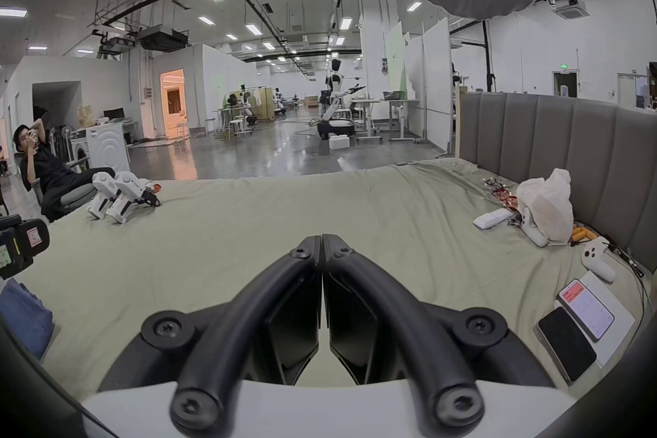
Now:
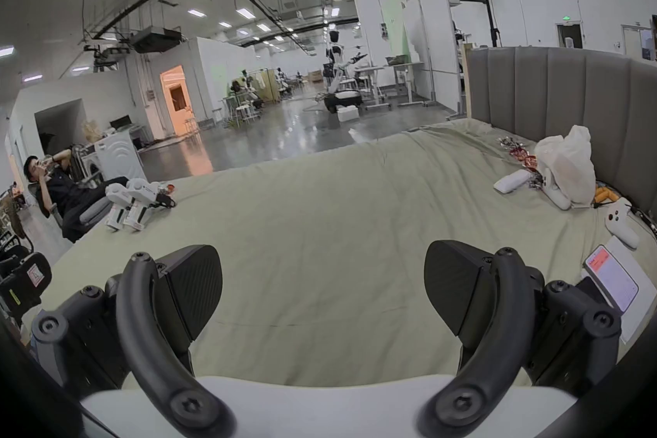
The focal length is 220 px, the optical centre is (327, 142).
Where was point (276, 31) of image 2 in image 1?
[280, 51]
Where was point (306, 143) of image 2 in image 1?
[293, 165]
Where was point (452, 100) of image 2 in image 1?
[442, 140]
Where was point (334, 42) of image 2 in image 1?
[335, 70]
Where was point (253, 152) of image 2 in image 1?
[240, 167]
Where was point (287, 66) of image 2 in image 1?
[285, 87]
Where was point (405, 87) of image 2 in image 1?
[398, 123]
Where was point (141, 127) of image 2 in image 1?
[134, 122]
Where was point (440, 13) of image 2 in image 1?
[440, 54]
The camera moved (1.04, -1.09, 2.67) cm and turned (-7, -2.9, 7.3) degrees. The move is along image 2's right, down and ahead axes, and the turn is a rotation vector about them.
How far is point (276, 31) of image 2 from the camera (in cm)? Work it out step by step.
Match in image 1: (280, 51)
Lens distortion: too large to triangulate
Estimated depth ≈ 671.3 cm
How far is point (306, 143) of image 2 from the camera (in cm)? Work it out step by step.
Match in image 1: (293, 165)
Lens distortion: small
Corrected for the turn = (293, 165) rotated by (7, 2.9, -7.3) degrees = (306, 141)
Parallax in y = 141 - 143 = -2 px, too small to triangulate
Estimated depth ≈ 285.9 cm
